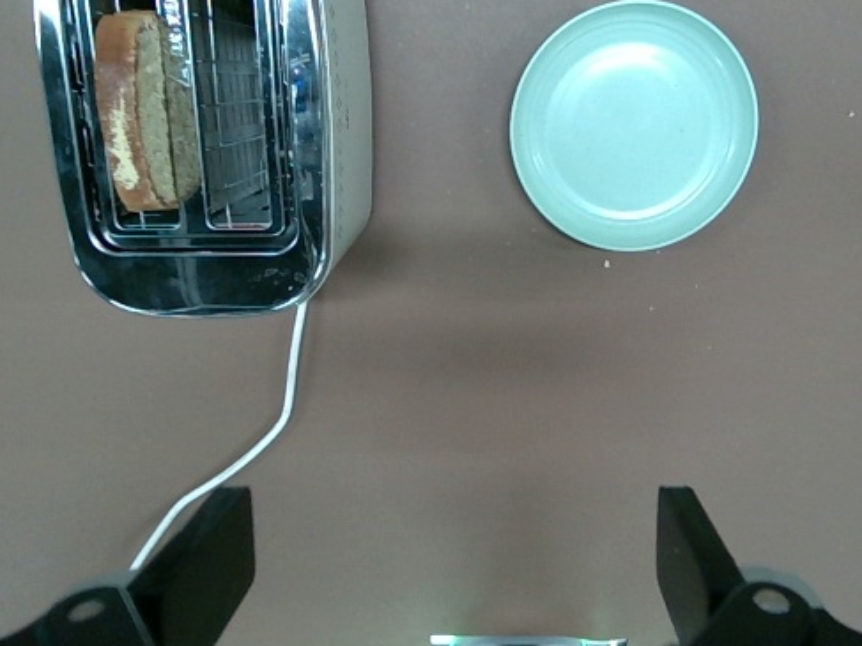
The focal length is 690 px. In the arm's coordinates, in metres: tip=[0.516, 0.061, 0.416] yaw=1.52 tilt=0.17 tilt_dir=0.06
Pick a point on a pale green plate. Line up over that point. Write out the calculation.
Pale green plate: at (636, 126)
Going straight down, the gripper lands at: (479, 186)
Error right in the picture ≈ 0.131 m
Error up in the picture ≈ 0.049 m
Picture right, in the arm's axes = (cos(yaw), sin(yaw)) = (cos(1.52), sin(1.52)) = (0.051, 0.999)
Picture up, in the arm's axes = (-sin(yaw), cos(yaw)) = (-0.999, 0.051)
Move = error right × picture right + error up × picture up = 0.131 × (0.051, 0.999) + 0.049 × (-0.999, 0.051) = (-0.042, 0.133) m
Goal = tip + move = (0.516, 0.061) + (-0.042, 0.133) = (0.474, 0.194) m
Length of the move = √((-0.042)² + 0.133²) = 0.139 m
Lined up already (within 0.02 m)? 0.139 ≥ 0.02, so no
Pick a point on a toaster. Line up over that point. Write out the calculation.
Toaster: at (340, 39)
Going straight down, the gripper lands at: (479, 186)
Error right in the picture ≈ -0.080 m
Error up in the picture ≈ 0.117 m
Picture right, in the arm's axes = (cos(yaw), sin(yaw)) = (cos(1.52), sin(1.52)) = (0.051, 0.999)
Picture up, in the arm's axes = (-sin(yaw), cos(yaw)) = (-0.999, 0.051)
Move = error right × picture right + error up × picture up = -0.080 × (0.051, 0.999) + 0.117 × (-0.999, 0.051) = (-0.121, -0.074) m
Goal = tip + move = (0.516, 0.061) + (-0.121, -0.074) = (0.395, -0.013) m
Length of the move = √((-0.121)² + (-0.074)²) = 0.142 m
Lined up already (within 0.02 m)? 0.142 ≥ 0.02, so no
